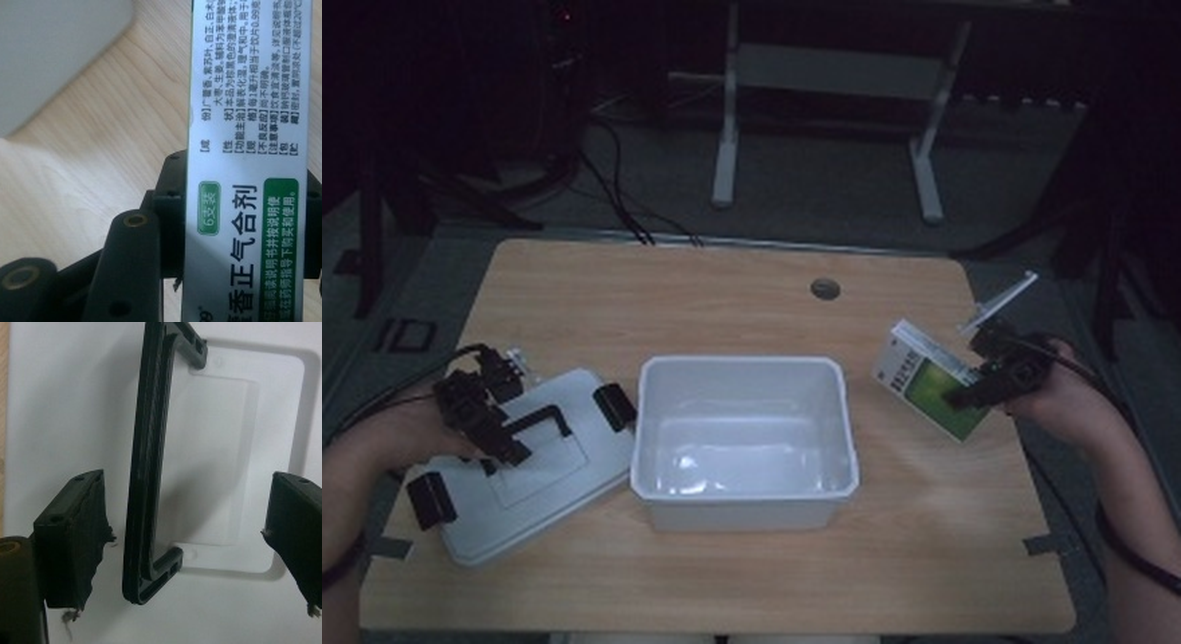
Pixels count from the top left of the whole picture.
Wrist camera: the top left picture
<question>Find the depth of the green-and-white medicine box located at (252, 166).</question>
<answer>approximately 7.0 centimeters</answer>
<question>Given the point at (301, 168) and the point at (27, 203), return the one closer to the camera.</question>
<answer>the point at (301, 168)</answer>
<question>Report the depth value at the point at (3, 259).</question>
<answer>approximately 25.9 centimeters</answer>
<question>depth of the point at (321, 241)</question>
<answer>approximately 7.4 centimeters</answer>
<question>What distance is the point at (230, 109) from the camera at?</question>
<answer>approximately 7.1 centimeters</answer>
